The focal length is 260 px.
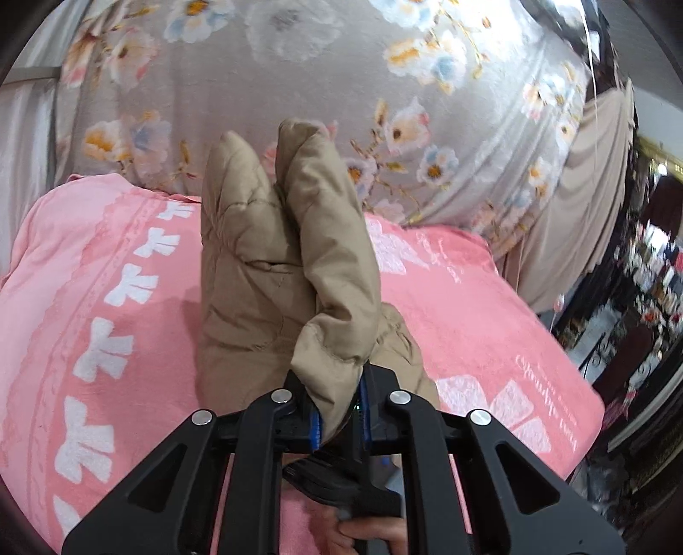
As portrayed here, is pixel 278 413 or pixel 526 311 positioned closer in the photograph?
pixel 278 413

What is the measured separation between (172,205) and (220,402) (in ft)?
2.135

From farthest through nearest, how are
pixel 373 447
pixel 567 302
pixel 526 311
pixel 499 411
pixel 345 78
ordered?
pixel 567 302, pixel 526 311, pixel 345 78, pixel 499 411, pixel 373 447

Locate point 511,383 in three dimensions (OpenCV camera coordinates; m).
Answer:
(0.361, 0.225, 0.439)

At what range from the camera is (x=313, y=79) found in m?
0.486

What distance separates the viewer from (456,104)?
0.639 m

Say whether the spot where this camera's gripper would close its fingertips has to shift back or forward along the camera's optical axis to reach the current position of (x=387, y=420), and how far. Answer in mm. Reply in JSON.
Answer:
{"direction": "back", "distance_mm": 57}

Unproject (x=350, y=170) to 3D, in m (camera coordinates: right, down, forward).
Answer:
(0.027, -0.310, 0.723)

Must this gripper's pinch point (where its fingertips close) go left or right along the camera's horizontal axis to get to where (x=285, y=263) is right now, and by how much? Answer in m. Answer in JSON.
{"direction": "left", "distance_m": 0.029}

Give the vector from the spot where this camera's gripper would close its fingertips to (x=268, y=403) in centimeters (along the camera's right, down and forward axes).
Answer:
(-2.3, 0.5, -5.6)

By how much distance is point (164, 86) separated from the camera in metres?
0.392

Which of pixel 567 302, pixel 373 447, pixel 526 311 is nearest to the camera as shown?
pixel 373 447

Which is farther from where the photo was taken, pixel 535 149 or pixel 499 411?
pixel 535 149

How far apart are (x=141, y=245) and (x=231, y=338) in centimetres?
49.4

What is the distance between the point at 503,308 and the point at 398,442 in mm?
805

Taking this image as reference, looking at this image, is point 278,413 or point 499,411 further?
point 499,411

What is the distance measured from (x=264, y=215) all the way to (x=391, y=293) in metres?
0.492

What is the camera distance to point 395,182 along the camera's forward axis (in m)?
0.819

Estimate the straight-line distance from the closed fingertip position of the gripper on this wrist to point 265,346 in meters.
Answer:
0.045

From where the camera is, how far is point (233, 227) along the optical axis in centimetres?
13.5

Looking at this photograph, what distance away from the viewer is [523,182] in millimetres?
813

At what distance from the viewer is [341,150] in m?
0.656

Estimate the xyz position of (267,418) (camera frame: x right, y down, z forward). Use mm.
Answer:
(-22, 42, 68)

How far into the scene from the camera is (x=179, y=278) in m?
0.434

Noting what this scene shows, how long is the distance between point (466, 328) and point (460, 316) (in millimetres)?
45

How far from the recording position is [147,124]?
1.458 feet

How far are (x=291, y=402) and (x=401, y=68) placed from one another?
0.760m
